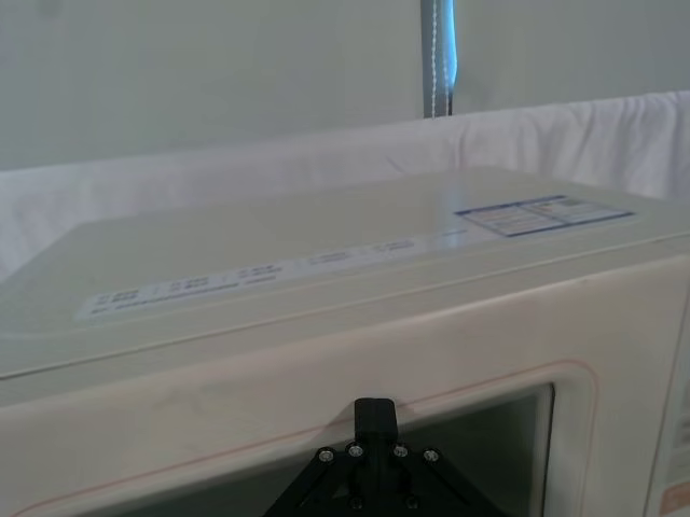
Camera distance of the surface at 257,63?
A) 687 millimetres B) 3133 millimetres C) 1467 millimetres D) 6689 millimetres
A

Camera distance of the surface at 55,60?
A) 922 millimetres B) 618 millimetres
B

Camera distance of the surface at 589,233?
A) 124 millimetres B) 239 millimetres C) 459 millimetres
B

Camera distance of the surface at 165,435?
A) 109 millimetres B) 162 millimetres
B

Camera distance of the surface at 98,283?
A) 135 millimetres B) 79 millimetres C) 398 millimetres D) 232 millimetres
D

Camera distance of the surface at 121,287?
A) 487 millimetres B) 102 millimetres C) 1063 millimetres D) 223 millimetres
D

